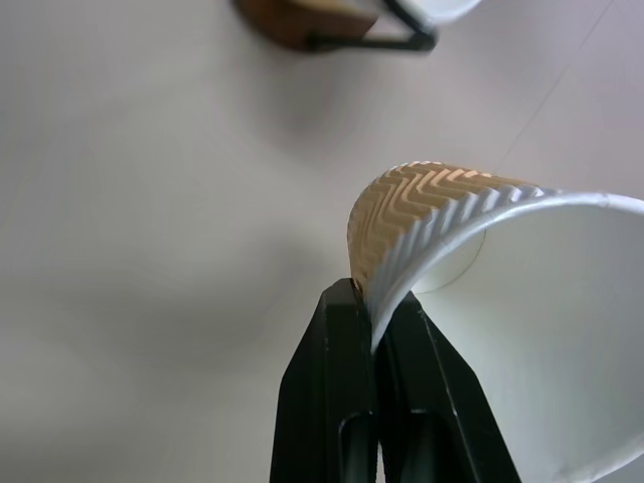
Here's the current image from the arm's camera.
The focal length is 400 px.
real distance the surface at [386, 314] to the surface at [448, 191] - 0.027 m
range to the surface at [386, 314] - 0.069 m
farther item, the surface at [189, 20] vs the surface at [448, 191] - the surface at [189, 20]
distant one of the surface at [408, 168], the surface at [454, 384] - the surface at [408, 168]
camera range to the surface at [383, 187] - 0.105 m
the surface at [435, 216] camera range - 0.070 m
